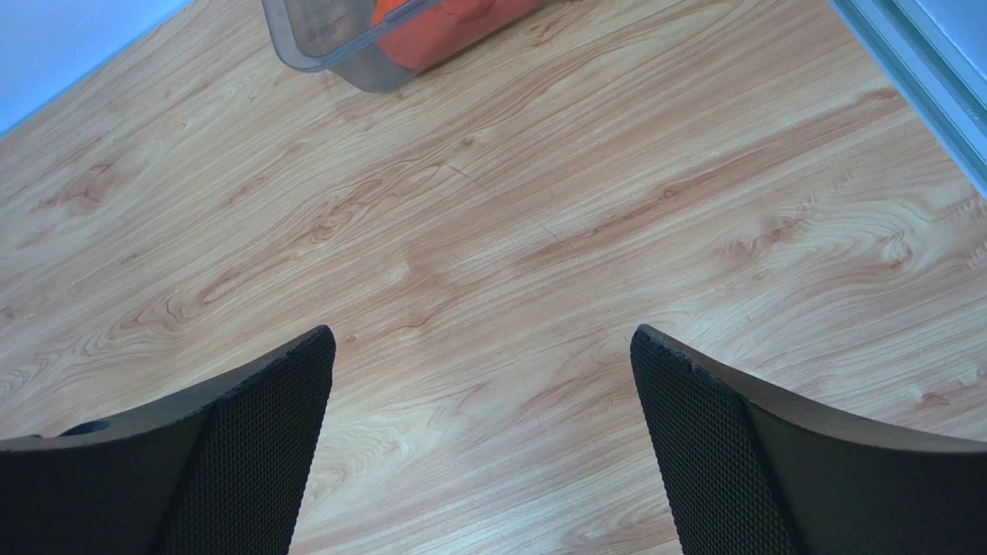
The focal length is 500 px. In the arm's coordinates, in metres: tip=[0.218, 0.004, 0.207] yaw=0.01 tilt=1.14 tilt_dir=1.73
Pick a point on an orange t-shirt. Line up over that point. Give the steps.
Orange t-shirt: at (446, 25)
Going straight down, the gripper lands at: (583, 366)
Error right in the picture ≈ -0.084 m
Error up in the picture ≈ 0.255 m
Picture right, in the arm's axes = (cos(yaw), sin(yaw)) = (cos(0.01), sin(0.01)) = (1.000, 0.010)
Picture up, in the arm's axes = (-sin(yaw), cos(yaw)) = (-0.010, 1.000)
Move = error right · picture right + error up · picture up = -0.084 · (1.000, 0.010) + 0.255 · (-0.010, 1.000) = (-0.087, 0.254) m
Goal = tip + move = (0.218, 0.004) + (-0.087, 0.254) = (0.131, 0.258) m
Distance to move = √((-0.087)² + 0.254²) = 0.268 m
Lined up before moving (within 0.02 m)? 0.268 ≥ 0.02, so no
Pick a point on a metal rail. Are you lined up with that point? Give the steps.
Metal rail: at (914, 69)
Going straight down, the gripper lands at: (583, 366)
Error right in the picture ≈ 0.212 m
Error up in the picture ≈ 0.175 m
Picture right, in the arm's axes = (cos(yaw), sin(yaw)) = (cos(0.01), sin(0.01)) = (1.000, 0.010)
Picture up, in the arm's axes = (-sin(yaw), cos(yaw)) = (-0.010, 1.000)
Move = error right · picture right + error up · picture up = 0.212 · (1.000, 0.010) + 0.175 · (-0.010, 1.000) = (0.210, 0.177) m
Goal = tip + move = (0.218, 0.004) + (0.210, 0.177) = (0.428, 0.181) m
Distance to move = √(0.210² + 0.177²) = 0.275 m
Lined up (within 0.02 m)? 0.275 ≥ 0.02, so no
